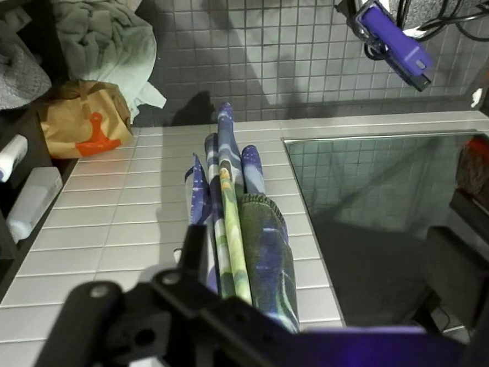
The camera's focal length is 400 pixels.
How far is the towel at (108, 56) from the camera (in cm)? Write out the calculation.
Real size ~ 25.1 cm
Edges: (68, 63), (156, 48)
Size in the image = sqrt((156 - 68)**2 + (63 - 48)**2) = 89 px
Distance = focal length * real size / size in the image = 400 * 25.1 / 89 = 112.8 cm
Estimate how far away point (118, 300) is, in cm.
10.5
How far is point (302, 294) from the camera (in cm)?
75.5
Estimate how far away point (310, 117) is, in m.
1.415
